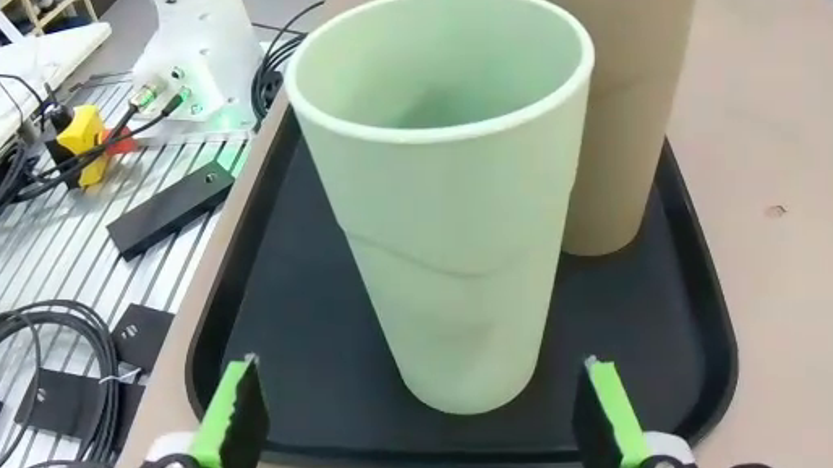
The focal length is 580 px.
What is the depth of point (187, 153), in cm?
69.7
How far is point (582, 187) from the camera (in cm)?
26.1
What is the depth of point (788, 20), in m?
0.468
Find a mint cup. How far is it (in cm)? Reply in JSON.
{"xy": [439, 99], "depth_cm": 21.2}
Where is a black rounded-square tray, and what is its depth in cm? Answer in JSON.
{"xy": [640, 308], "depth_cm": 26.8}
